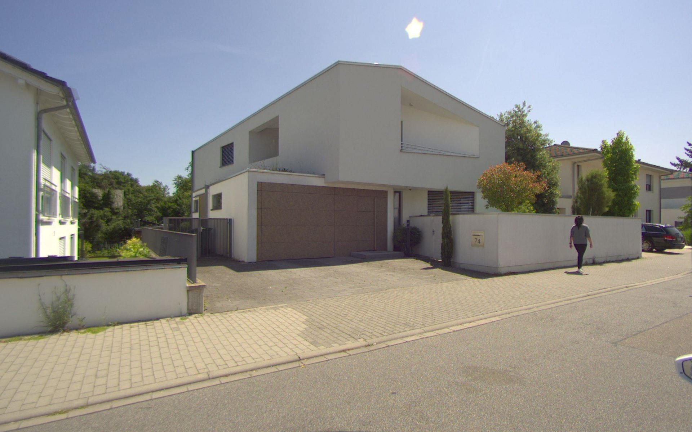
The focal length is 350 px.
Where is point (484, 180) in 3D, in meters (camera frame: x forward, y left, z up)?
(13.34, -5.13, 1.36)

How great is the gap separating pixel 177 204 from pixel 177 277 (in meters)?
33.2

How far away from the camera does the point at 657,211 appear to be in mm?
37442

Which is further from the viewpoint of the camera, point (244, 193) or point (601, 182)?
point (601, 182)

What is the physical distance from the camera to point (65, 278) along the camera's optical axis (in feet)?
16.3

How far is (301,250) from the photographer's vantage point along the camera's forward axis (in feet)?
40.7

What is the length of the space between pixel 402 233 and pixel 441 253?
2.51 m

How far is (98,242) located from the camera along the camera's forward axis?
114 ft

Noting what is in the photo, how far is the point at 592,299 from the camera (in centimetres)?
715

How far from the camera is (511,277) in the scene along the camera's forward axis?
9.41m

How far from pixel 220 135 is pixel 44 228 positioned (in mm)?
11421

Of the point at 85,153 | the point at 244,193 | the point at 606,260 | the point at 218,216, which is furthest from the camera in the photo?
the point at 85,153

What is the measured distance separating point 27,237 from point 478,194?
52.0ft

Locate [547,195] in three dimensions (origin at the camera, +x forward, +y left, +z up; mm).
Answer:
(17557, -9846, 1097)

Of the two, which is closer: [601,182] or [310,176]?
[310,176]

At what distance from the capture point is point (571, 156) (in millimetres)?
24440

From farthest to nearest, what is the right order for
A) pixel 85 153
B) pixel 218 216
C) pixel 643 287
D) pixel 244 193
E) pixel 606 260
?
1. pixel 85 153
2. pixel 606 260
3. pixel 218 216
4. pixel 244 193
5. pixel 643 287

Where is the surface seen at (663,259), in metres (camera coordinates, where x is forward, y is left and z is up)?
(14.14, -12.54, -1.56)

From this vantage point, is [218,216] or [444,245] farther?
[218,216]

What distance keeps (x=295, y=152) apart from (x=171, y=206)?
26.2 metres

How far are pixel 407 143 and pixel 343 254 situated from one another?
5.76 meters

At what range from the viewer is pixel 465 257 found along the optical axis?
11.2 metres

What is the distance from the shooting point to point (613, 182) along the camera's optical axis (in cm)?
1591
